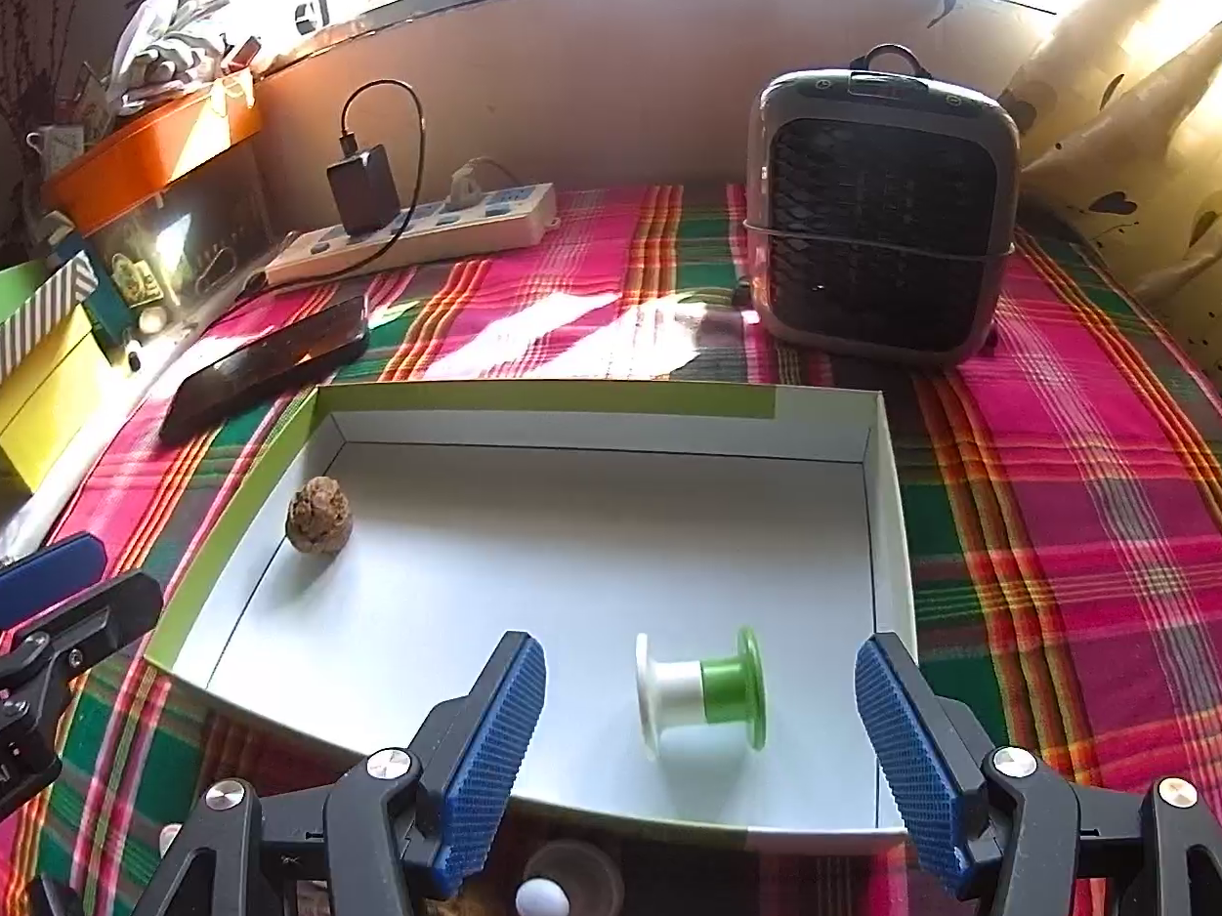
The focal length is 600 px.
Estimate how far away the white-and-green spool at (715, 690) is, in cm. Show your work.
True size ≈ 3.1 cm
Endpoints: (637, 695), (764, 688)
Apparent size = √((764 − 637)² + (695 − 688)²) = 127 px
Distance from the camera = focal length × true size / apparent size = 600 × 3.1 / 127 = 14.6 cm
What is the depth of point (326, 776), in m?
0.146
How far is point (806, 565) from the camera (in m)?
0.193
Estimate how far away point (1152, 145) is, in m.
0.294
